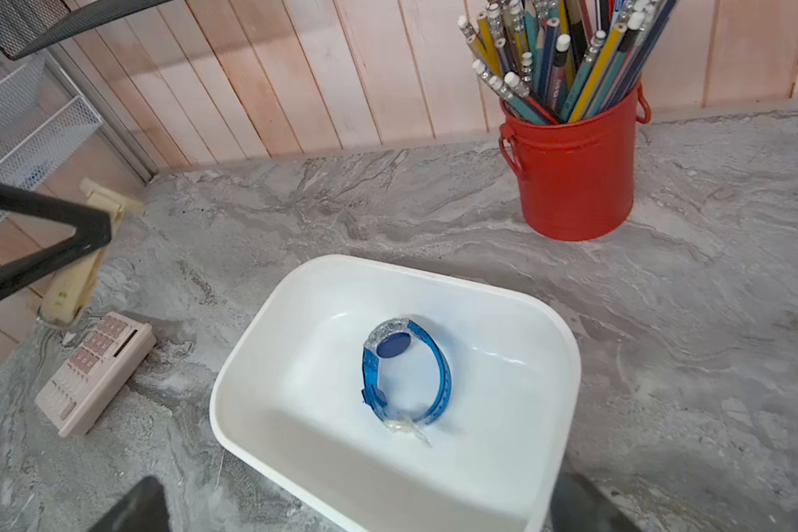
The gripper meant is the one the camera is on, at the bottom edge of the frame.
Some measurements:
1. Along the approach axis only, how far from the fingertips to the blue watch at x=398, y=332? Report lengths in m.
It's 0.232 m.
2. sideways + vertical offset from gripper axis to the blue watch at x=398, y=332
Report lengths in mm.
Go 24 mm right and 132 mm down.
